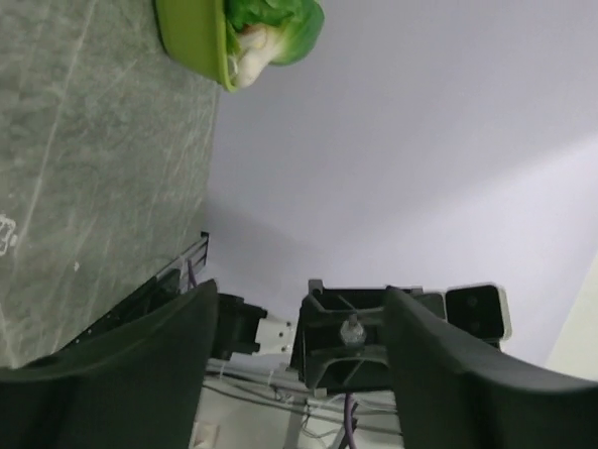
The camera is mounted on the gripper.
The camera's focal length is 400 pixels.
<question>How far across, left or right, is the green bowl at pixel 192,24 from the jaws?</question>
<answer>Left 12.2 cm.</answer>
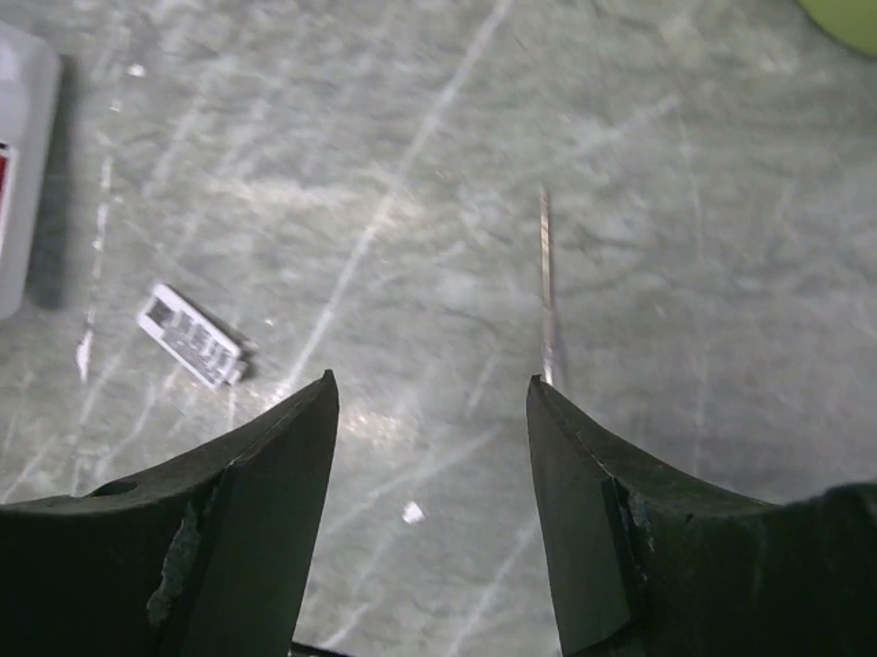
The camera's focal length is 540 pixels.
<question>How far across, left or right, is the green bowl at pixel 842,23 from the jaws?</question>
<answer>Right 15.0 cm.</answer>
